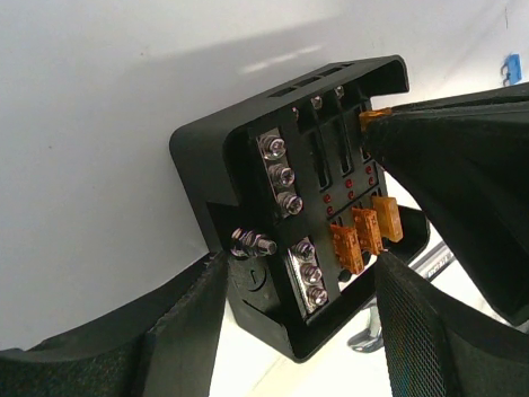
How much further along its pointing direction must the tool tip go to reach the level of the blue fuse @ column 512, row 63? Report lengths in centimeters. Roughly 18 cm ahead of the tips.
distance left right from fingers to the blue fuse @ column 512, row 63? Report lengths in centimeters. 15 cm right, roughly.
